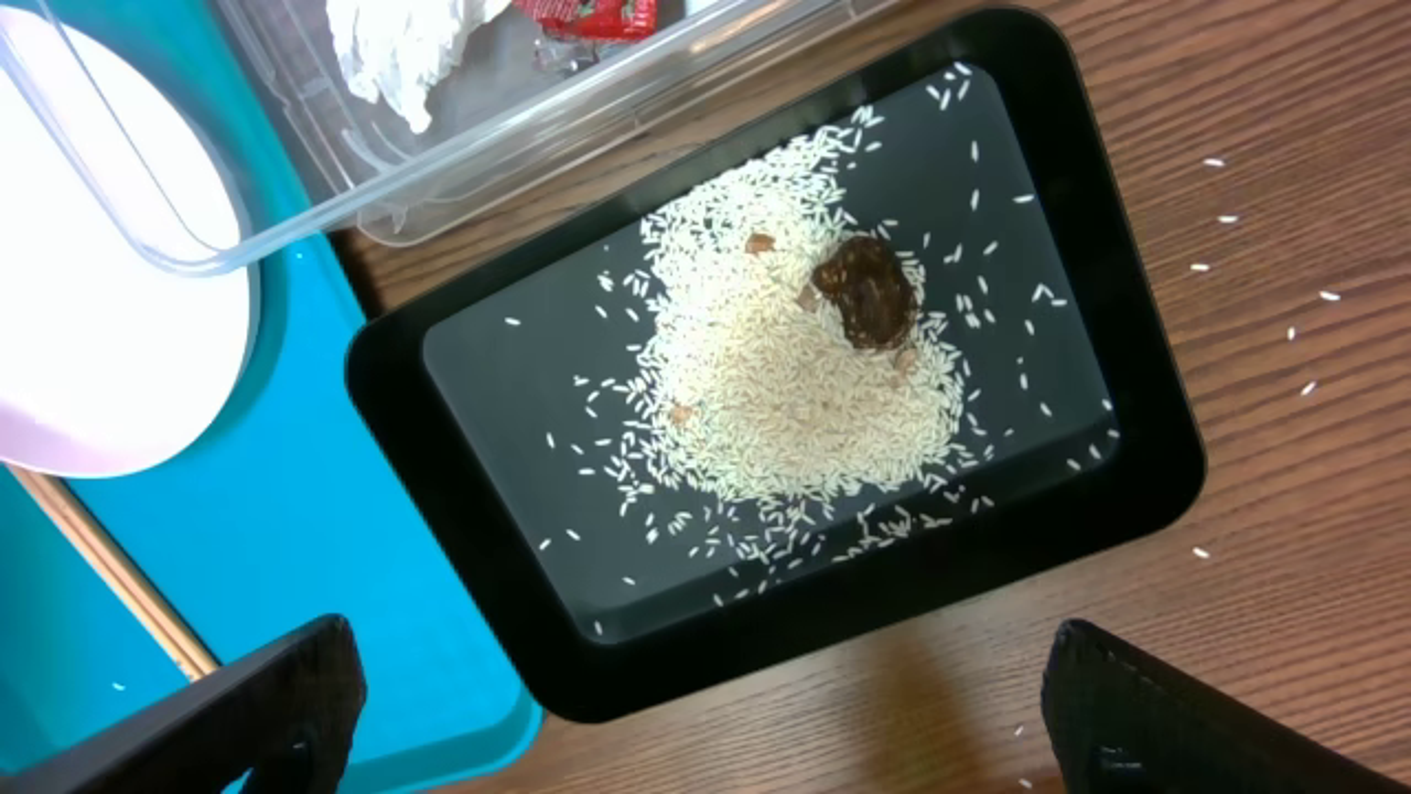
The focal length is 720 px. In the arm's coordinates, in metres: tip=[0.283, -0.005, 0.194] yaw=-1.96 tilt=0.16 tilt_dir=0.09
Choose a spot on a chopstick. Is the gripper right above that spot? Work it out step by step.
Chopstick: pixel (51, 495)
Going straight down, the gripper lands at: (739, 344)
Gap right in the picture ≈ -0.320 m
Gap up in the picture ≈ -0.082 m
Picture right, in the arm's axes = (cos(yaw), sin(yaw)) = (cos(-1.96), sin(-1.96)) = (-0.379, -0.925)
Picture up, in the arm's axes = (-sin(yaw), cos(yaw)) = (0.925, -0.379)
Move = gap right × picture right + gap up × picture up = -0.320 × (-0.379, -0.925) + (-0.082) × (0.925, -0.379) = (0.045, 0.327) m
Goal = tip + move = (0.283, -0.005) + (0.045, 0.327) = (0.328, 0.322) m
Length of the move = √(0.045² + 0.327²) = 0.330 m
Lined up (within 0.02 m)? 0.330 ≥ 0.02, so no
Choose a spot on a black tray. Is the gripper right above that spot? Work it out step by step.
Black tray: pixel (464, 389)
Going straight down, the gripper lands at: (739, 344)
Gap right in the picture ≈ -0.116 m
Gap up in the picture ≈ -0.024 m
Picture right, in the arm's axes = (cos(yaw), sin(yaw)) = (cos(-1.96), sin(-1.96)) = (-0.379, -0.925)
Picture up, in the arm's axes = (-sin(yaw), cos(yaw)) = (0.925, -0.379)
Move = gap right × picture right + gap up × picture up = -0.116 × (-0.379, -0.925) + (-0.024) × (0.925, -0.379) = (0.022, 0.116) m
Goal = tip + move = (0.283, -0.005) + (0.022, 0.116) = (0.305, 0.111) m
Length of the move = √(0.022² + 0.116²) = 0.118 m
Lined up (within 0.02 m)? 0.118 ≥ 0.02, so no
